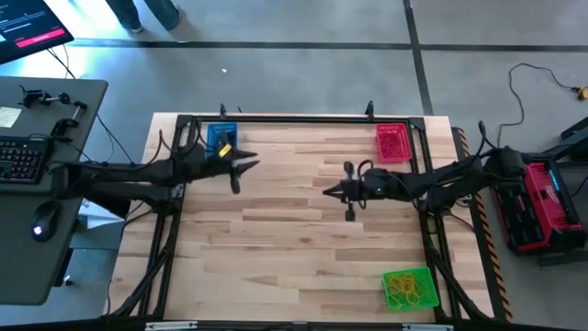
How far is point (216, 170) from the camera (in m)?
0.817
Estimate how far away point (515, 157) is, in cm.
68.3
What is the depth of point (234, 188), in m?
0.815
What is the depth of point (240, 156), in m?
0.884
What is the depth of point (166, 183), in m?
0.788
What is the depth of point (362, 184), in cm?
86.3
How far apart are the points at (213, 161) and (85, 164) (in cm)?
30.5
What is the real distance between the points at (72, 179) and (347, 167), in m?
0.739
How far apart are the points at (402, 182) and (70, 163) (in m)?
0.878
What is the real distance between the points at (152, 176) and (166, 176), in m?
0.034
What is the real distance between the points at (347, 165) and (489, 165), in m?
0.364
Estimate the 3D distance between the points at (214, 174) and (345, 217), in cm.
40.2
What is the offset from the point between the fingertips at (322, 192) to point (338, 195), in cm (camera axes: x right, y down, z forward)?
4.4, 0.4, -4.3
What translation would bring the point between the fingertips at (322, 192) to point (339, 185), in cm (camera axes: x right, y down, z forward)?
4.6, -2.6, -4.3
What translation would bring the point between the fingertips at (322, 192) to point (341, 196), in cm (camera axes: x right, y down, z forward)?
5.0, 0.6, -5.6
